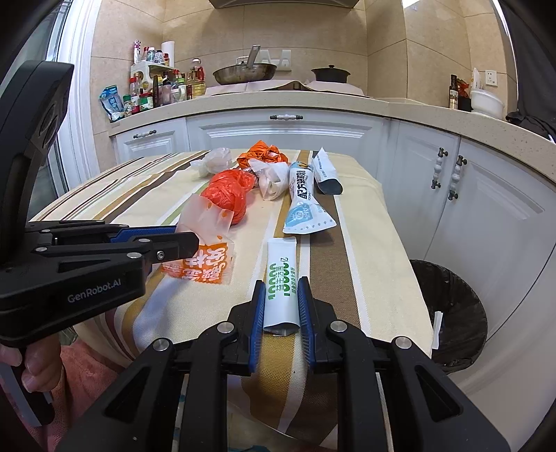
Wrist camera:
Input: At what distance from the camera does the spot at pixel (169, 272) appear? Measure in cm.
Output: 13.9 cm
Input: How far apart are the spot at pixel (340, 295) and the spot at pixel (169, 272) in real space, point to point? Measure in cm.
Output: 12.0 cm
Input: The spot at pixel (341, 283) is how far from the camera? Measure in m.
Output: 0.136 m
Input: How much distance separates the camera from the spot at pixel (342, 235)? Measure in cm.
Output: 18.4 cm
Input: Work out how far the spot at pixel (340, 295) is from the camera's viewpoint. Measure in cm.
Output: 12.7 cm
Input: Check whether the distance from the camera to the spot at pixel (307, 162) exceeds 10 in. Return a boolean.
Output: true
